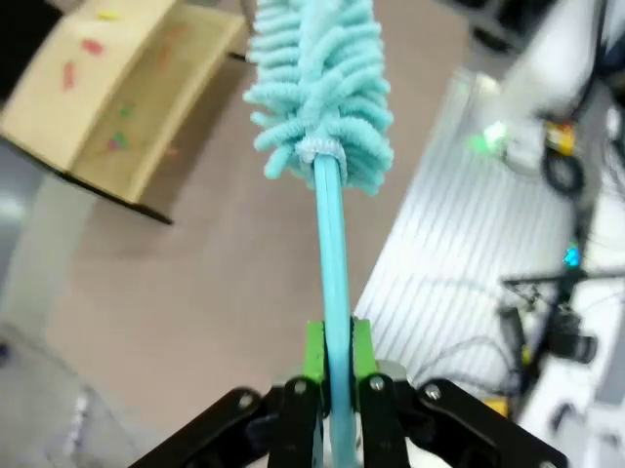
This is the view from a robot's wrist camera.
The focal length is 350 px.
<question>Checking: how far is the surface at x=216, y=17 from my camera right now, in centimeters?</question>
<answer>Roughly 55.6 centimeters.</answer>
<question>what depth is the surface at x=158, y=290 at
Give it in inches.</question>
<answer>I'd say 26.0 inches.</answer>
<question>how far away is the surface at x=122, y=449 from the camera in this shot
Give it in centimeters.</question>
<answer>It's roughly 127.9 centimeters from the lens.</answer>
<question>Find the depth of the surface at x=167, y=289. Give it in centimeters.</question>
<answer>66.0 centimeters.</answer>
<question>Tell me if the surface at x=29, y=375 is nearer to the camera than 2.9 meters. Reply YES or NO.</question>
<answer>YES</answer>
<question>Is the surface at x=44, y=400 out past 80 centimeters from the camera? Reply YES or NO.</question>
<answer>YES</answer>
